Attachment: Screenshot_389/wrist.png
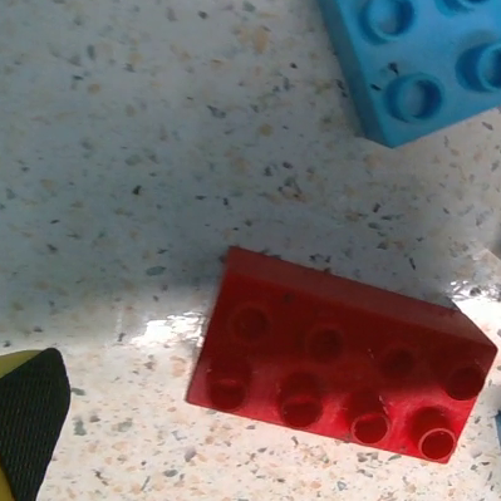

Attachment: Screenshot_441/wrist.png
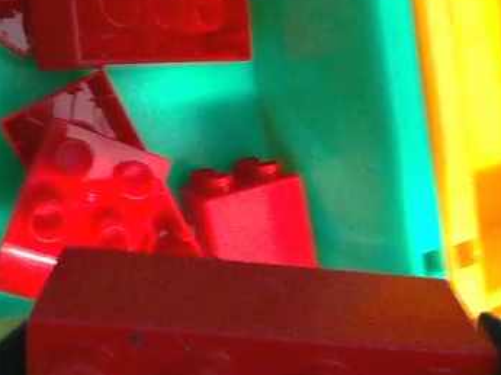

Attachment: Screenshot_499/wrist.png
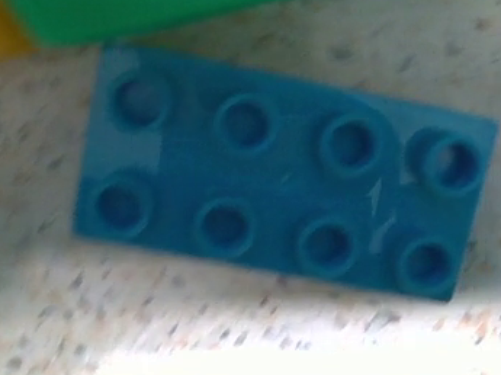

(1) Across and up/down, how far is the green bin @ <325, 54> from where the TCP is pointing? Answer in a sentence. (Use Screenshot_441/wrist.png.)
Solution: I'd say 17 mm to the right and 23 mm up.
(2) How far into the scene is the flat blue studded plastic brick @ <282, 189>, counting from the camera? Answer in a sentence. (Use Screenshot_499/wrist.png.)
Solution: The depth is 88 mm.
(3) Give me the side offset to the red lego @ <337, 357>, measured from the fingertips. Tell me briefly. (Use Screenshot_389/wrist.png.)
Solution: Probably 8 mm to the right.
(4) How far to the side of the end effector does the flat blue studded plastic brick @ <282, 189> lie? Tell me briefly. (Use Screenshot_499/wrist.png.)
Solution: 3 mm to the right.
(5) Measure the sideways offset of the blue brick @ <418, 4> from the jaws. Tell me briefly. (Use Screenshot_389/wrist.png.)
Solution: Maybe 22 mm to the right.
